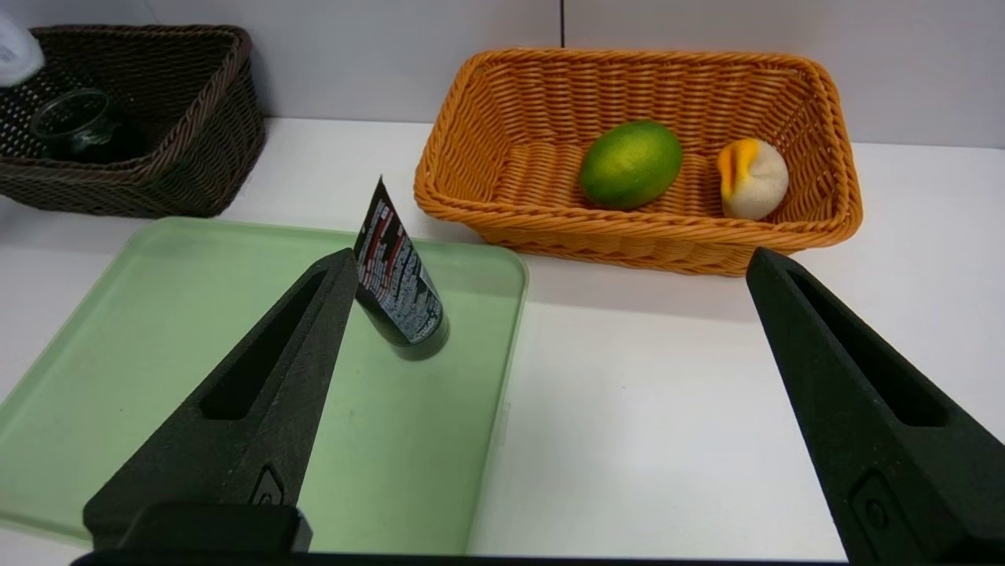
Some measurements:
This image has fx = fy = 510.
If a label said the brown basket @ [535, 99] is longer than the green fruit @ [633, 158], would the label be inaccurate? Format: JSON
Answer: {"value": "no"}
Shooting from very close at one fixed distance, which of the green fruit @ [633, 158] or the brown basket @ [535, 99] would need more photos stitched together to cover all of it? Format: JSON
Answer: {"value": "the brown basket"}
